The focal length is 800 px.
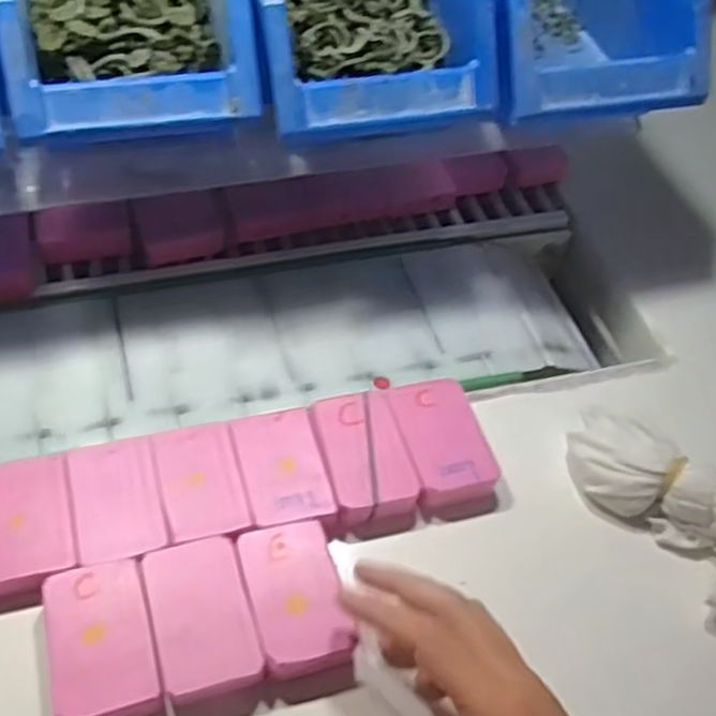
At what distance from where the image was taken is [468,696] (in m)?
0.319

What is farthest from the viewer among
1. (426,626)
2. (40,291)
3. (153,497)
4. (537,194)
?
(537,194)

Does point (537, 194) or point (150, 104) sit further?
point (537, 194)

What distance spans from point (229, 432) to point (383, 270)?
0.163m

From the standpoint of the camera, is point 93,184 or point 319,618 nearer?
point 319,618

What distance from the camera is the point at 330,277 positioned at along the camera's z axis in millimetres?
526

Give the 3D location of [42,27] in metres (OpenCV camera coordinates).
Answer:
(-0.166, -0.174, 0.419)

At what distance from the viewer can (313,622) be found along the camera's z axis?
369 mm

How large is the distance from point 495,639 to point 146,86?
1.028 feet

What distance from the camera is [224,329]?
1.629ft

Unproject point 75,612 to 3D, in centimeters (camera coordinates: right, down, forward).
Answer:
(-13.1, 11.8, 35.8)

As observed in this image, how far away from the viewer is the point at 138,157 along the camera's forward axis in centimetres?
43.5

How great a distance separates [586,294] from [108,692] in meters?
0.413

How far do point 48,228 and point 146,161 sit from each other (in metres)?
0.116

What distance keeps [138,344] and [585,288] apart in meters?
0.317

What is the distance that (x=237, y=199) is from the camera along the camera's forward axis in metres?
0.541

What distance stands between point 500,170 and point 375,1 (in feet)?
0.632

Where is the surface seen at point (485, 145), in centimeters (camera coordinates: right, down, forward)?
(7.5, -12.6, 48.8)

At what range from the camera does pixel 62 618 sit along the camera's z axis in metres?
0.356

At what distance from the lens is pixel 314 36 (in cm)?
44.3

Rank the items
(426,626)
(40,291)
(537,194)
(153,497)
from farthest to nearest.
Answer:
(537,194), (40,291), (153,497), (426,626)

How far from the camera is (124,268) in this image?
53.0 cm

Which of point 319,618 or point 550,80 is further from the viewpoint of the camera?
point 550,80
